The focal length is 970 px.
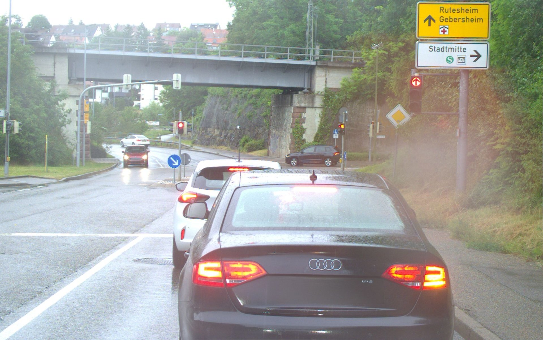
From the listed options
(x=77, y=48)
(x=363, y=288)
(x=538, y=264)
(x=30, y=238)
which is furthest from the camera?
(x=77, y=48)

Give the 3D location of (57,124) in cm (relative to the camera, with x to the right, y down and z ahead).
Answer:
(-1466, -289, 6695)

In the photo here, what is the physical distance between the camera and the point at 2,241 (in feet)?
53.4

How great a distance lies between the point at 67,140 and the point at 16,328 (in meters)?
58.8

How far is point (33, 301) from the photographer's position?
9829 mm

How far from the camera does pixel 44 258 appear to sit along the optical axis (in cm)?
1371

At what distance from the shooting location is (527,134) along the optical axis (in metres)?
20.2

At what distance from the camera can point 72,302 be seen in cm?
970

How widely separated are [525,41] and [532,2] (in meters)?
1.00

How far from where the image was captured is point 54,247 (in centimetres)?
1563

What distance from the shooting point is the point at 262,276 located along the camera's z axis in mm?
5566

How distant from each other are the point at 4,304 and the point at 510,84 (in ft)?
56.5

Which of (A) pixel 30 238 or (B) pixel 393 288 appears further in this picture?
(A) pixel 30 238

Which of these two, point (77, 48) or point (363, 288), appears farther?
point (77, 48)

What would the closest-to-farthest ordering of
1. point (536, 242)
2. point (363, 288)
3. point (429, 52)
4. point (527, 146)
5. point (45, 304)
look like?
point (363, 288) → point (45, 304) → point (536, 242) → point (527, 146) → point (429, 52)

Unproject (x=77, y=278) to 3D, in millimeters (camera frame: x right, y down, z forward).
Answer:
(-2316, 1335, 11705)

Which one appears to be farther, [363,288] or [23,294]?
[23,294]

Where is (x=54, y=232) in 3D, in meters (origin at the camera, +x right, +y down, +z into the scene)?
(-4.12, 1.24, 18.53)

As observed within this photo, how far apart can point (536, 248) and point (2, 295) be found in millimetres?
8077

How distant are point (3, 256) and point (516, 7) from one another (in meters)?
15.4

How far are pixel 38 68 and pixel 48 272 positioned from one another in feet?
193

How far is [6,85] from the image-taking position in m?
65.6

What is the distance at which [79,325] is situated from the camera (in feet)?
27.8
